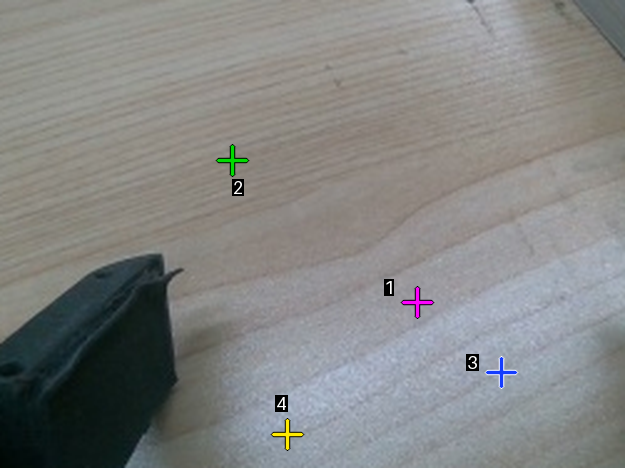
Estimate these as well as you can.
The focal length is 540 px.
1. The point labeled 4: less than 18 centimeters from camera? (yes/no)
yes
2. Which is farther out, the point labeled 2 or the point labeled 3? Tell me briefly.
The point labeled 2 is deeper.
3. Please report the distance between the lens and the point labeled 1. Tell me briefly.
I'd say 10 centimeters.
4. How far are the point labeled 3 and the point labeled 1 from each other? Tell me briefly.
Close to 2 centimeters.
